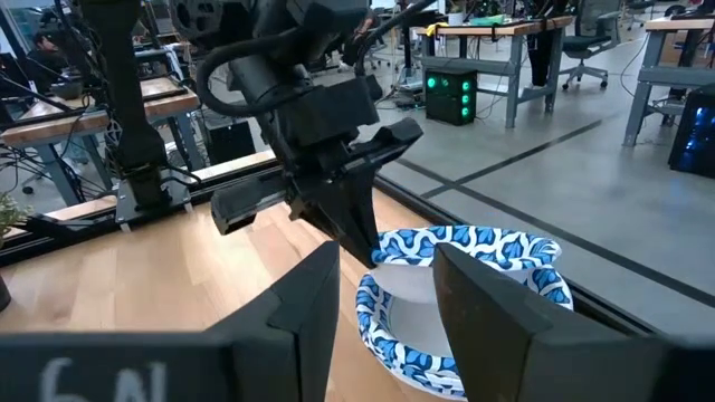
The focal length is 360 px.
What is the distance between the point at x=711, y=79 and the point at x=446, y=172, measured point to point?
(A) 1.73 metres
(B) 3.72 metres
(A) 1.73 metres
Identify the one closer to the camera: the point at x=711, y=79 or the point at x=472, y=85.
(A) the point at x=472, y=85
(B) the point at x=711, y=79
(B) the point at x=711, y=79
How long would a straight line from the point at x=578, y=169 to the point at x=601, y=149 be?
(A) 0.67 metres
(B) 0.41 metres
(B) 0.41 metres
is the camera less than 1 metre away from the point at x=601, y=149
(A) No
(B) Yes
(A) No
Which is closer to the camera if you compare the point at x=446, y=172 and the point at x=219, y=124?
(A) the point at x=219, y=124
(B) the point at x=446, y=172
(A) the point at x=219, y=124
